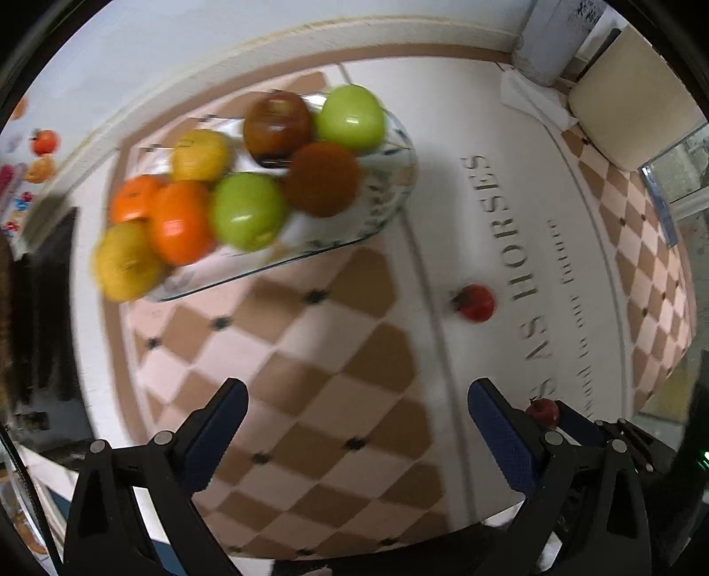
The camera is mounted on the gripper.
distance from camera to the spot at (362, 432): 196mm
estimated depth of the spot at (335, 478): 192mm
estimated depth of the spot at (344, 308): 205mm
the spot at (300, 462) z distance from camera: 193mm
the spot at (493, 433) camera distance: 82mm
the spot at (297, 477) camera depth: 192mm
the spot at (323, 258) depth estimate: 209mm
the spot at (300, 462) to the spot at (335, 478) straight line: 33mm
